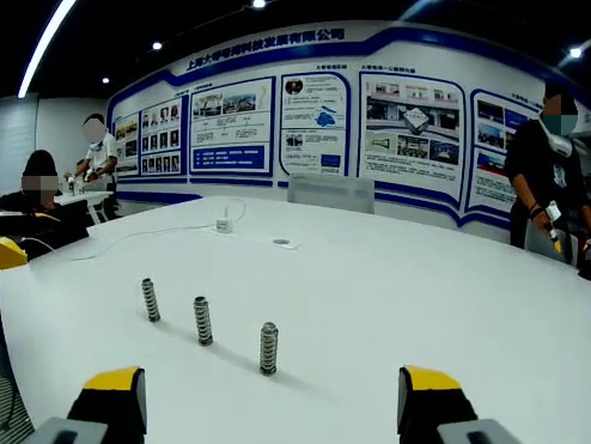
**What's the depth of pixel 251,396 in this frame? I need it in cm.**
18.1 centimetres, roughly.

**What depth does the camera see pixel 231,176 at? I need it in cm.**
Estimated at 271.9 centimetres.

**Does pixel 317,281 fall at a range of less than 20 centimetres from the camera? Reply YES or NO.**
NO

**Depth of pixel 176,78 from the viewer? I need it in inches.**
Estimated at 108.1 inches.

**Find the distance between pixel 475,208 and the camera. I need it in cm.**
About 179.9 centimetres from the camera.

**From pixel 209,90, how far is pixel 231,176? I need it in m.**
Straight line: 1.123 metres.

